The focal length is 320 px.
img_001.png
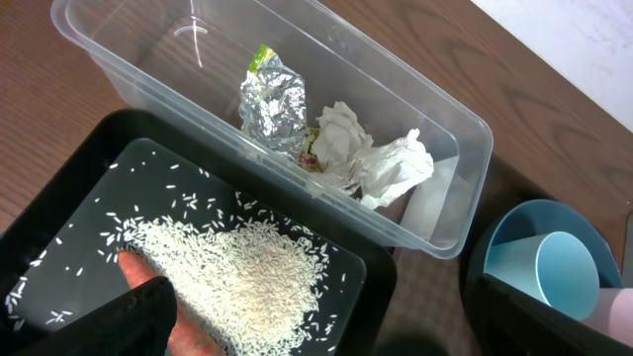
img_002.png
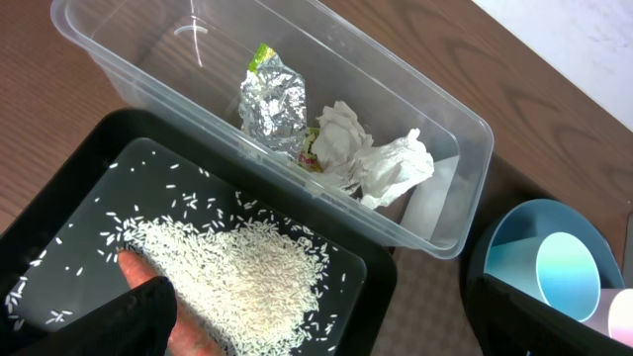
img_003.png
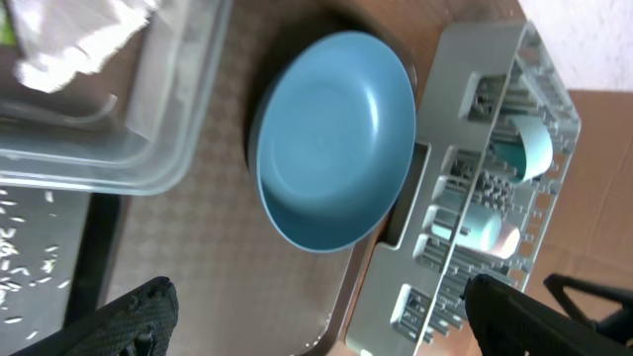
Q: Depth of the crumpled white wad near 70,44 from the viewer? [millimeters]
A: 141 millimeters.
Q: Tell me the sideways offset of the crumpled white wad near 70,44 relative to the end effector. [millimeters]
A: 110 millimeters to the left.
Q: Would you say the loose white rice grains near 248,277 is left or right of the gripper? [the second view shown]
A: Left.
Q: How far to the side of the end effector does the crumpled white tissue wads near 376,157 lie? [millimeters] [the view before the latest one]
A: 51 millimeters to the right.
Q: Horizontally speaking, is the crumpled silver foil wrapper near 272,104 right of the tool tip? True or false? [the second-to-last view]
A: False.
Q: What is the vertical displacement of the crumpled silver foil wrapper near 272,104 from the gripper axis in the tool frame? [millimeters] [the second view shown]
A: 6 millimeters up.
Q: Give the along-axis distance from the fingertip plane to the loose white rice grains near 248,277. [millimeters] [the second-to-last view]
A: 139 millimeters.
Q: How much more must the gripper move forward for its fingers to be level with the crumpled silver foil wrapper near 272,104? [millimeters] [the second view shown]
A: 216 millimeters.
